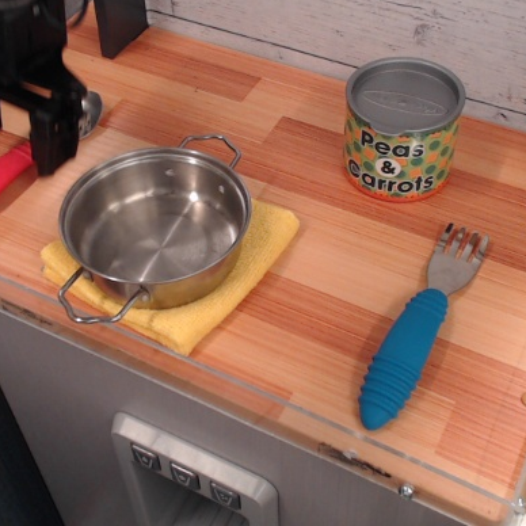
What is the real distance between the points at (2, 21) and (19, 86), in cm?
5.5
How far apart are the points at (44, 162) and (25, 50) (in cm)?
6.4
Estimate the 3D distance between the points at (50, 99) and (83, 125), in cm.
2.2
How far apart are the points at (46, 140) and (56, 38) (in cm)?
5.8
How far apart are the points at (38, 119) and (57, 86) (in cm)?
2.2
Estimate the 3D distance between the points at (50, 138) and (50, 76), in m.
0.03
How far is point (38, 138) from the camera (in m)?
0.46
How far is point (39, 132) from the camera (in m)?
0.45
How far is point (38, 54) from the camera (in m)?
0.46
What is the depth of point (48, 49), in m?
0.46
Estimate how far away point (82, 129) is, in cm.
45.7
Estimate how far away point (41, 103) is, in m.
0.46
